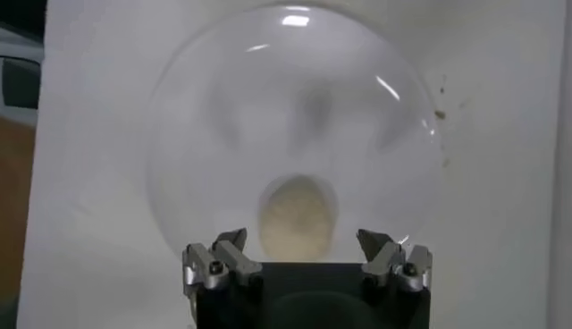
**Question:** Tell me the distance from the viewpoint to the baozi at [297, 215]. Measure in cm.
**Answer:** Approximately 32.3 centimetres.

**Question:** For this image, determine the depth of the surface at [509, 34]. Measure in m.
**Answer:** Approximately 0.343 metres.

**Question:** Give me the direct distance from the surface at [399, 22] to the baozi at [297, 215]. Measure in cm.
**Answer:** Approximately 24.9 centimetres.

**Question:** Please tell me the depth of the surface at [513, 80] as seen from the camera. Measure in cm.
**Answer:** Approximately 34.4 centimetres.

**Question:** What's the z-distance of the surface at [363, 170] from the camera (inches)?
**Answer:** Approximately 12.9 inches.

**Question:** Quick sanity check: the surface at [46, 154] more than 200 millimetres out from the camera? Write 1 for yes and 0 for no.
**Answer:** 1

